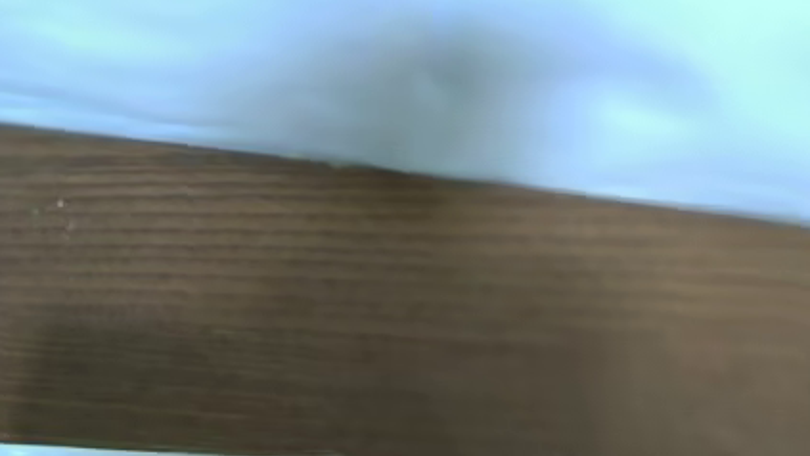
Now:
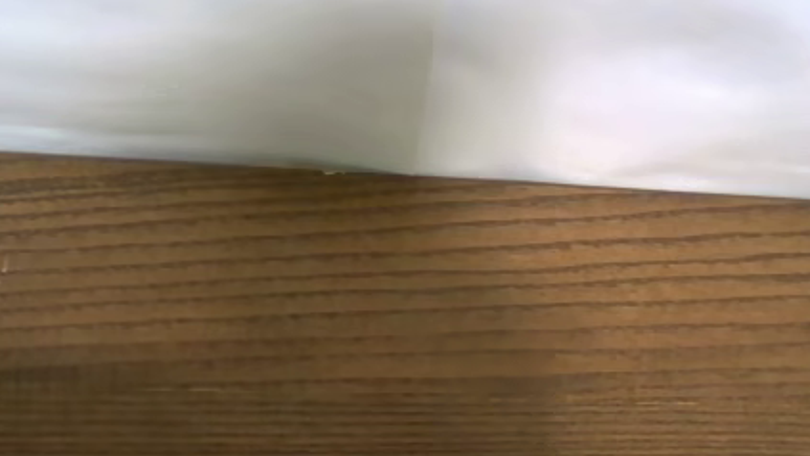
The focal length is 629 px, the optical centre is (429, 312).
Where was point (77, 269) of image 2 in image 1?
[128, 230]
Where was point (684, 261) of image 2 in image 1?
[625, 258]
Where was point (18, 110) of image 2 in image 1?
[91, 100]
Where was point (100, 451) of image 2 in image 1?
[138, 372]
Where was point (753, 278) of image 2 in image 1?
[682, 276]
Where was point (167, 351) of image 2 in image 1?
[195, 299]
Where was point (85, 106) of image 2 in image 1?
[144, 100]
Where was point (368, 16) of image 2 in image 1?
[369, 46]
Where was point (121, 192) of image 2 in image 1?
[167, 171]
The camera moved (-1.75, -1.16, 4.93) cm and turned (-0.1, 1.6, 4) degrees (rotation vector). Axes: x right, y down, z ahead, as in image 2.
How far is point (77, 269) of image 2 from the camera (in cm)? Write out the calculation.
Match in image 1: (128, 230)
Lens distortion: small
With the camera's turn undone = (128, 230) rotated by (0.1, -1.6, -4) degrees = (101, 250)
Shift in x = 101 - 77 = 24 px
Pixels from centre = 101 - 429 = -328 px
Depth = (focal length · move right - pixels from centre · move ahead) / shift = (629 · (-1.75) - (-328) · 4.93) / 24 = (-1100.75 - (-1617.04)) / 24 = 516.29 / 24 = 21.5 cm
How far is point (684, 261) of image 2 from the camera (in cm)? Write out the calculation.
Match in image 1: (625, 258)
Lens distortion: small
With the camera's turn undone = (625, 258) rotated by (0.1, -1.6, -4) degrees = (602, 245)
Shift in x = 602 - 684 = -82 px
Pixels from centre = 602 - 429 = 173 px
Depth = (focal length · move right - pixels from centre · move ahead) / shift = (629 · (-1.75) - 173 · 4.93) / (-82) = (-1100.75 - 852.89) / (-82) = -1953.64 / (-82) = 23.8 cm
